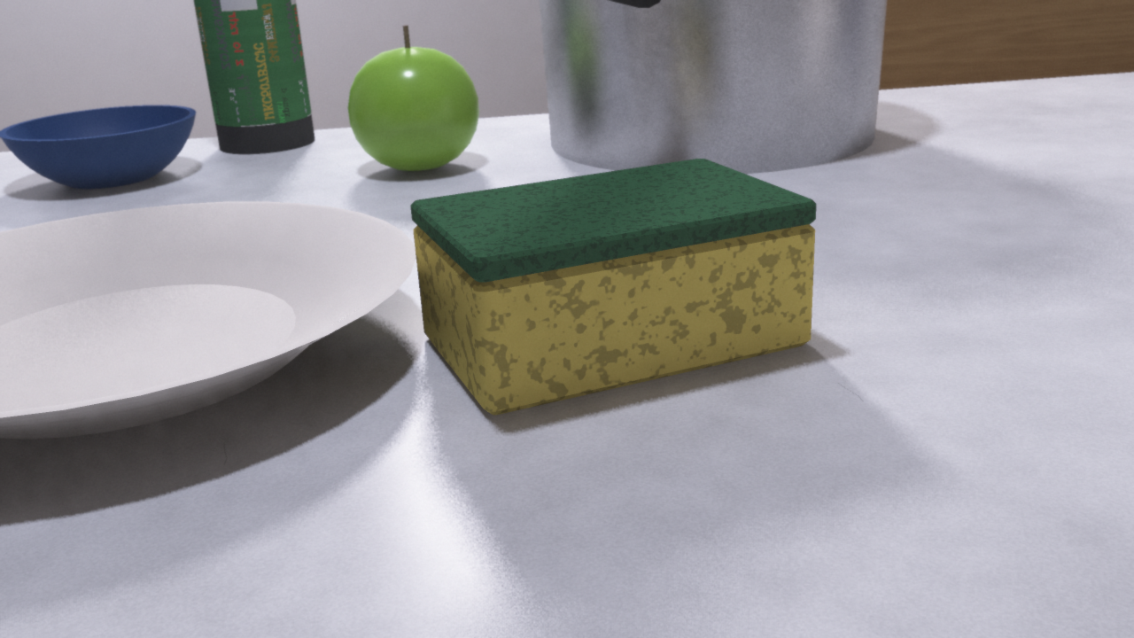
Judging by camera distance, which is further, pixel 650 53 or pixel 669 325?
pixel 650 53

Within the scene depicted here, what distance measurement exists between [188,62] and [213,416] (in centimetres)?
309.5

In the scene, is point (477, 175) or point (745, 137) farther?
point (477, 175)

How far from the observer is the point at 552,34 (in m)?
0.488

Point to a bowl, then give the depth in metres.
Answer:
(102, 152), 0.469 metres

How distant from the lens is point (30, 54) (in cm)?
279.6

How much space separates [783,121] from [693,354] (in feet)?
0.725

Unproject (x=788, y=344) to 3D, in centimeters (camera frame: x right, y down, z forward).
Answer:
(5.9, 0.7, 27.5)

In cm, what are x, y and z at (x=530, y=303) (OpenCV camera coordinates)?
(-0.9, -0.4, 24.2)

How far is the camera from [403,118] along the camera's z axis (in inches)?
18.19

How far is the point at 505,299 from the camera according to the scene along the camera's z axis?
239 mm

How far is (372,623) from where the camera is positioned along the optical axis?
7.03 inches

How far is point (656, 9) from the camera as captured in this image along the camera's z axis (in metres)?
0.438

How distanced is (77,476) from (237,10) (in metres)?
0.354

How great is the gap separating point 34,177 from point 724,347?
412mm

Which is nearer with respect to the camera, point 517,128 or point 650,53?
point 650,53

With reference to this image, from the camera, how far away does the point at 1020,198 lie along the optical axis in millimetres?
403

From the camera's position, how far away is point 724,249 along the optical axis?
257 millimetres
